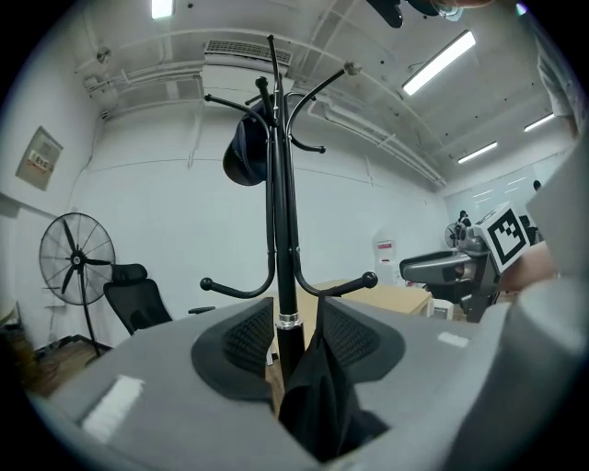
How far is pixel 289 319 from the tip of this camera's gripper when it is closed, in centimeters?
12.9

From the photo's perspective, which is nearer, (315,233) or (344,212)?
(315,233)

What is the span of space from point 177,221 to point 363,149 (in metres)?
2.902

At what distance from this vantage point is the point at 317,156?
1.707 m

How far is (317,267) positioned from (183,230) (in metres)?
1.343

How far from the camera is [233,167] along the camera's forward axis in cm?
29.3

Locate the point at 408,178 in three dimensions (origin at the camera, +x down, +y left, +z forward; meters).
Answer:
(-1.276, -2.659, 2.636)

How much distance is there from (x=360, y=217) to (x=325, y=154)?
1009 millimetres

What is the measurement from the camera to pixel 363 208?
182.6cm

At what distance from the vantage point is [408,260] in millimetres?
178

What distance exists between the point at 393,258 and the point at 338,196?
1.077 metres

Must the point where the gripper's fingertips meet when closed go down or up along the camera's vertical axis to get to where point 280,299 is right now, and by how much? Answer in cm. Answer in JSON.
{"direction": "down", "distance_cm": 5.6}

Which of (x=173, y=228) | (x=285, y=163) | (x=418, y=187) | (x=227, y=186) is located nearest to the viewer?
(x=285, y=163)

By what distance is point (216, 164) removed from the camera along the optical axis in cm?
123.7

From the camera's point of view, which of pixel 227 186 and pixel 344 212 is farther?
pixel 344 212

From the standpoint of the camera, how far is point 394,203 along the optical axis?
7.067ft

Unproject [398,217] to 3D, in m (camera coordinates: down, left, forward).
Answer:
(-0.268, -1.803, 2.119)

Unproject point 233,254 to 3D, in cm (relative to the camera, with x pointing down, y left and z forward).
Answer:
(19.4, 55.7, 117.3)

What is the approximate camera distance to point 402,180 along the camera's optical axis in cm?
248.3

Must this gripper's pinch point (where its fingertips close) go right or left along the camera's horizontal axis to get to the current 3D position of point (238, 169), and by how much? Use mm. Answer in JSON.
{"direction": "left", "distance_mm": 139}

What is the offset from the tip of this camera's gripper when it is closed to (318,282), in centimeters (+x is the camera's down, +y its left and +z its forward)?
(48.0, -23.9, 130.4)

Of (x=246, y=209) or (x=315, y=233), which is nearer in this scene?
(x=246, y=209)

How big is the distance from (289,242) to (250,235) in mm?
1109

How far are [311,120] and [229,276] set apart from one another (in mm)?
2408

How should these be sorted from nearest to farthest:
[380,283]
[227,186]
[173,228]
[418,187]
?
[173,228]
[227,186]
[380,283]
[418,187]

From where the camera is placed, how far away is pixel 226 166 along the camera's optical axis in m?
0.295

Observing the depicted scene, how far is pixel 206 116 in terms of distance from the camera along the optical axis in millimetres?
1255
